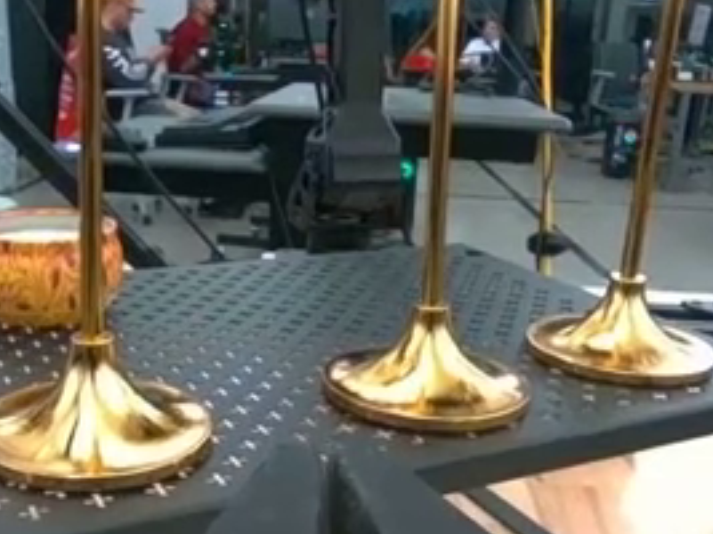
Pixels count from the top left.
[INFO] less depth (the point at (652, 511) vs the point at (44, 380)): The point at (44, 380)
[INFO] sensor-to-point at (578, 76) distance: 568.2 cm
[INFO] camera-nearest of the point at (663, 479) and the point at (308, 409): The point at (308, 409)
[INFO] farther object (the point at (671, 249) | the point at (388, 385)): The point at (671, 249)
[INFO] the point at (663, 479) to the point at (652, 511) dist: 4.3 cm
